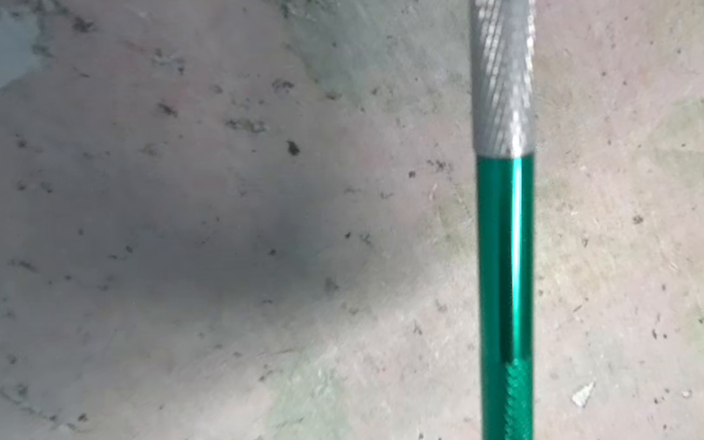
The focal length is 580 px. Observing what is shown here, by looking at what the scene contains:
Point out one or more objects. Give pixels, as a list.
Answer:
- green carving knife (506, 244)

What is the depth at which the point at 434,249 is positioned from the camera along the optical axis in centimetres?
12.6

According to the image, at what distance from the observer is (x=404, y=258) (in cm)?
12.7

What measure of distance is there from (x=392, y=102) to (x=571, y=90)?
38mm

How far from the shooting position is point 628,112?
0.120m

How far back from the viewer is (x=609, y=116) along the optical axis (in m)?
0.119

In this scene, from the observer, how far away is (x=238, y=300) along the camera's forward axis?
0.417ft

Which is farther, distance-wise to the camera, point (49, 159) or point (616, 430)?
point (616, 430)

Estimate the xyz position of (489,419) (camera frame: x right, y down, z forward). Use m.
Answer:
(0.020, 0.026, 0.083)

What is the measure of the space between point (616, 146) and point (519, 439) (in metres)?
0.069

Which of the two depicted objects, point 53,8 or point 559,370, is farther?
point 559,370

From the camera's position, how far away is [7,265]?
12.2 centimetres

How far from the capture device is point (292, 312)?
0.129 m

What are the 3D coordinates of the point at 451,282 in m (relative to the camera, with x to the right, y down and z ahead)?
(0.022, 0.013, 0.129)

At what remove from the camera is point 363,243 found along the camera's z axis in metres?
0.125

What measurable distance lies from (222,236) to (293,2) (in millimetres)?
44

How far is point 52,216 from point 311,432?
0.208ft

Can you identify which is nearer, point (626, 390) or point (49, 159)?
point (49, 159)
